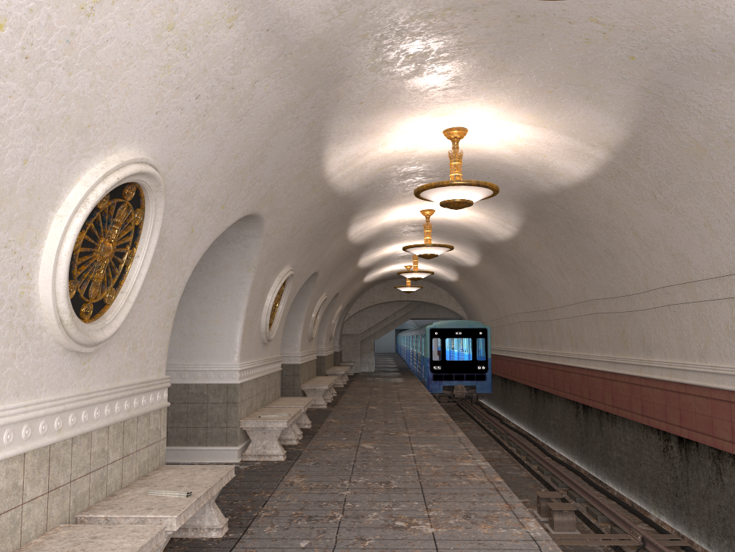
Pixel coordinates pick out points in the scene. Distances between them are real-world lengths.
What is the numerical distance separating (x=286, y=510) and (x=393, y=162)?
476cm

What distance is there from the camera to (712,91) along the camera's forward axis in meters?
5.01

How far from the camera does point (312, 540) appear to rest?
4895 mm

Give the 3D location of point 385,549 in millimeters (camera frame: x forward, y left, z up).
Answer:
(4676, -129, -2006)

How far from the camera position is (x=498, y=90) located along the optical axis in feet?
20.9

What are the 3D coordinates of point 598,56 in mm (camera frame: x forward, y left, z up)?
(5309, -1931, 1829)

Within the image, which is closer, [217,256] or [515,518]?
[515,518]

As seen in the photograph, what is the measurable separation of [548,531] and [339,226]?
18.7 feet

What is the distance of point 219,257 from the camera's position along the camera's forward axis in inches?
305

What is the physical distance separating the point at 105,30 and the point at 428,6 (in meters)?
2.55

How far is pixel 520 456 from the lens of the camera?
542 inches

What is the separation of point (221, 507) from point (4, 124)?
4.24 metres

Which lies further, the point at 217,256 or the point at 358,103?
the point at 217,256

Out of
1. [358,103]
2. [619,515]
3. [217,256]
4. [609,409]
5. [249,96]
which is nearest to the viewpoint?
[249,96]

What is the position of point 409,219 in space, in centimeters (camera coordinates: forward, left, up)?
(1323, -87, 117)

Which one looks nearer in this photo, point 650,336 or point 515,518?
point 515,518

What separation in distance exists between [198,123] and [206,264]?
3.80 meters

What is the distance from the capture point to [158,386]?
16.9 ft

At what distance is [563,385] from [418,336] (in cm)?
1300

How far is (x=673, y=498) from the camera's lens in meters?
8.47

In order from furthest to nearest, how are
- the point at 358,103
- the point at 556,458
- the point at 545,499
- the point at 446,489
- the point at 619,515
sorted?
the point at 556,458 → the point at 545,499 → the point at 619,515 → the point at 446,489 → the point at 358,103

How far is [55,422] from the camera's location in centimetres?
356

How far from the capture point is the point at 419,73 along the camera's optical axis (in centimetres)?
582
